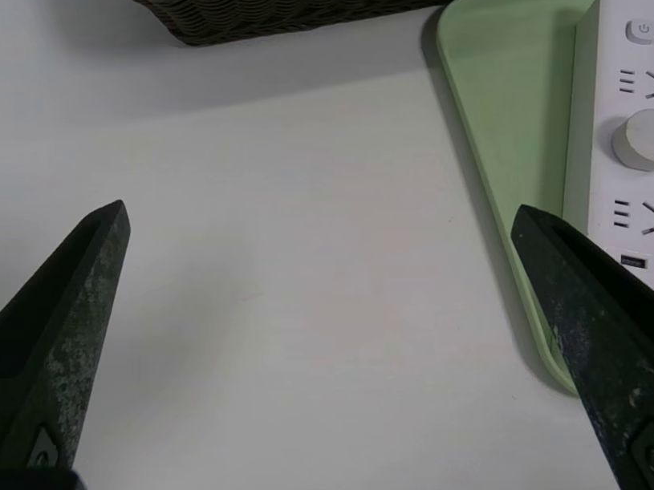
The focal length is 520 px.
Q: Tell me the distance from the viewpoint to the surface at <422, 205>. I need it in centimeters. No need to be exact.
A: 32 cm.
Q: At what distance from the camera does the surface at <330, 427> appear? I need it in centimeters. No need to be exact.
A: 28 cm.
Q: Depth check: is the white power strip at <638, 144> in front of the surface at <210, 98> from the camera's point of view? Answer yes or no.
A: Yes.
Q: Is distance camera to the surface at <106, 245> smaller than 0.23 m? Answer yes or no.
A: Yes.
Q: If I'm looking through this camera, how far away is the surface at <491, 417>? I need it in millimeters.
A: 284 mm.
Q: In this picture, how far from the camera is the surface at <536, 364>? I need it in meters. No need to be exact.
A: 0.29 m.
